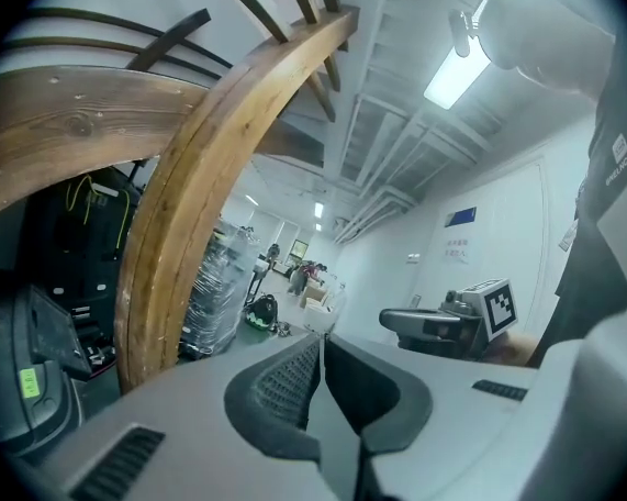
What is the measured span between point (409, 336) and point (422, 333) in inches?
0.95

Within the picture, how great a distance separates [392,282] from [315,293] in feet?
8.398

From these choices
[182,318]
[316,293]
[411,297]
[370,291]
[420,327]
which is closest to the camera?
[420,327]

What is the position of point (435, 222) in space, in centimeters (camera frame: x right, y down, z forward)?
(119.2, -28.5, 137.1)

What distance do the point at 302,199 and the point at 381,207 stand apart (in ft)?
6.634

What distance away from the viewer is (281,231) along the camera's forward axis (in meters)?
4.468

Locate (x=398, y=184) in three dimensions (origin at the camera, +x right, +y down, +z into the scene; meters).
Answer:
(1.199, -0.967, 2.104)

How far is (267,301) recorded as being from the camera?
2.091 meters

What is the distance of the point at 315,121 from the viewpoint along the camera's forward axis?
218.5 cm

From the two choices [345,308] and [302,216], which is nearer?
[345,308]

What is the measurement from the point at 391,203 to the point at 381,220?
2.537 ft

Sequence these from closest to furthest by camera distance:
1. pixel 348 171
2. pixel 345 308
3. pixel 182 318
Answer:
pixel 182 318 < pixel 348 171 < pixel 345 308

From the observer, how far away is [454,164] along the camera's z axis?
125.4 cm

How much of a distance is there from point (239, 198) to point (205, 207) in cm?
458.9

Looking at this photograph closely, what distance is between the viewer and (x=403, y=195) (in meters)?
2.036

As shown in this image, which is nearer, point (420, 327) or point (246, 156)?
point (420, 327)

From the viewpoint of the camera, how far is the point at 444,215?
1248 millimetres

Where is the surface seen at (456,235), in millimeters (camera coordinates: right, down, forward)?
(1094, -122, 1012)

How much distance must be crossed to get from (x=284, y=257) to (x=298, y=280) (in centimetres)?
71.6

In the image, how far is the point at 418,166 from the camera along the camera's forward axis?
1604 mm

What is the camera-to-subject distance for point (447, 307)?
8.47 inches

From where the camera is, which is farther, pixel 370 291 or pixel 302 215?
pixel 302 215

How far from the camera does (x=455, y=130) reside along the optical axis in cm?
89.1
